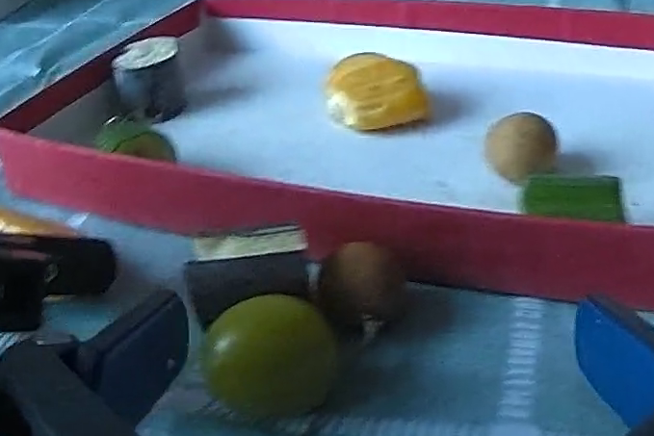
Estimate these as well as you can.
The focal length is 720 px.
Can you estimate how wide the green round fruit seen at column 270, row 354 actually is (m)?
0.035m
